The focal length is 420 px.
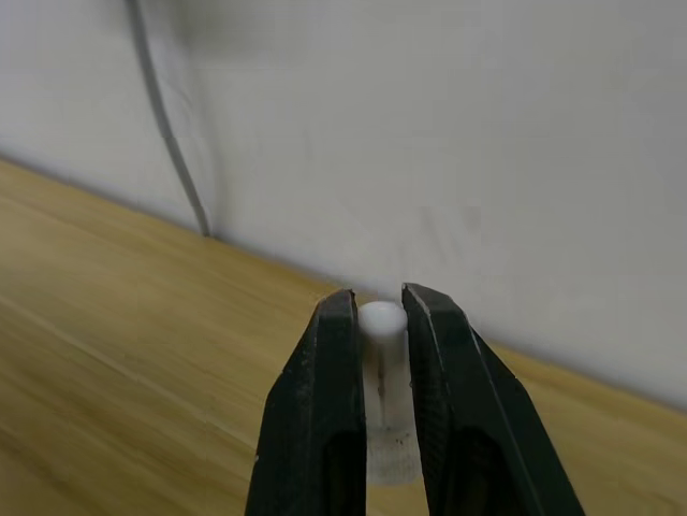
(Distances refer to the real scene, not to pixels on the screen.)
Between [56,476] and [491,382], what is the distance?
18.9 cm

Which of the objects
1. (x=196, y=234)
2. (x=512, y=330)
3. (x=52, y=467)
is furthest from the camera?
(x=196, y=234)

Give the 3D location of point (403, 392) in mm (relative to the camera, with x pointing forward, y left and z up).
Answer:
(95, -14, -31)

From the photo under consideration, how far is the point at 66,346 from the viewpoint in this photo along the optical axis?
0.215 m

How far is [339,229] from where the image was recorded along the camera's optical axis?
0.236 meters

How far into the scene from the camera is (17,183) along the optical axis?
0.330 m

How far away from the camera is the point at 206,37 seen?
192 mm

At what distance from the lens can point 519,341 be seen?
0.222m

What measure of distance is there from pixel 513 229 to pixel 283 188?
12.3 centimetres

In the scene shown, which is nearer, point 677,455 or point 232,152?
point 677,455

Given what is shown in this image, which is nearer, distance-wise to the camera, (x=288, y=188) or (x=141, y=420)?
(x=141, y=420)

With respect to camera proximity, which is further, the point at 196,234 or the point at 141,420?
the point at 196,234

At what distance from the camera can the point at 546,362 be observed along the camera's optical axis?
0.675 ft

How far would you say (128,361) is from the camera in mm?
208

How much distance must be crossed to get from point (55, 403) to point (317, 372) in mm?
187

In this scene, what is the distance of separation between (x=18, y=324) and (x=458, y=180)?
0.242m

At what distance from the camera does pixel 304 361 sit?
7.2cm

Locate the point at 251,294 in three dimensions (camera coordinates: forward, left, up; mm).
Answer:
(242, 53, -22)

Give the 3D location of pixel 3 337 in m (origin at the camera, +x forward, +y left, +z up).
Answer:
(0.220, 0.181, -0.043)

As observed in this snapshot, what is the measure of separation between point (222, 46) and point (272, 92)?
3.0 cm

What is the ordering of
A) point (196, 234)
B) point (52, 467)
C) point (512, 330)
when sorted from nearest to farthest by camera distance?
point (52, 467) → point (512, 330) → point (196, 234)

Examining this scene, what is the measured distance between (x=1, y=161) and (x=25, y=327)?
8.36 inches

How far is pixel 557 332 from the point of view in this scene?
8.14 inches
